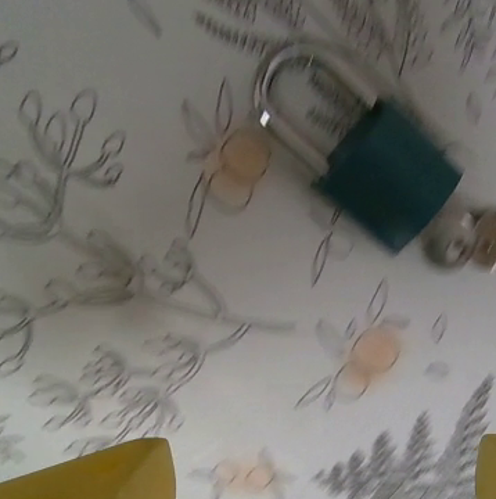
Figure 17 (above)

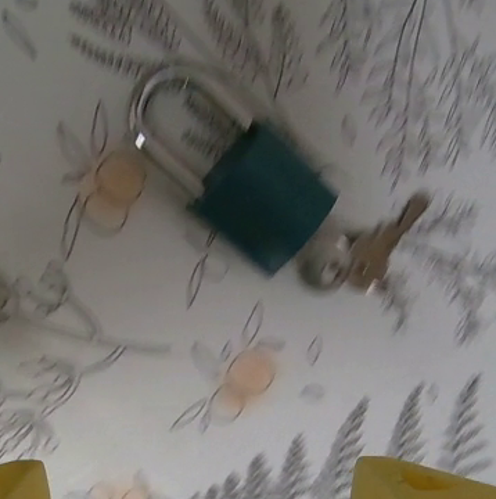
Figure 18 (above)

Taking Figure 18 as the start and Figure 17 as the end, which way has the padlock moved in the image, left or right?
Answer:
right
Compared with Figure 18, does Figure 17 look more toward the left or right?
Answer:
left
